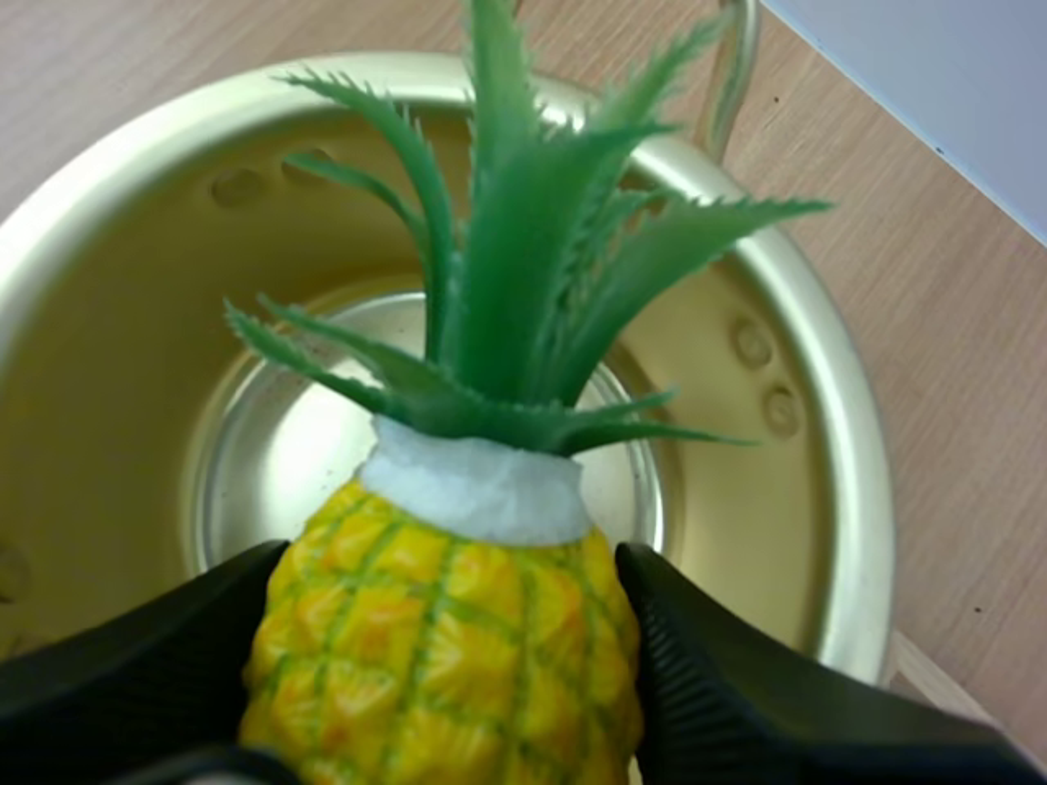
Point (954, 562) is 0 inches above the tabletop.
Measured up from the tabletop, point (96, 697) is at 4 inches.
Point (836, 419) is 3 inches above the tabletop.
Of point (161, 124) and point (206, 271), point (161, 124) is higher.
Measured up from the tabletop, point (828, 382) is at 3 inches.
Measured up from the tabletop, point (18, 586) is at 2 inches.
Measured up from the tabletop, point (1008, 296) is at 0 inches.
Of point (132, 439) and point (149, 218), point (132, 439) is lower.
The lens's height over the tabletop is 7 inches.
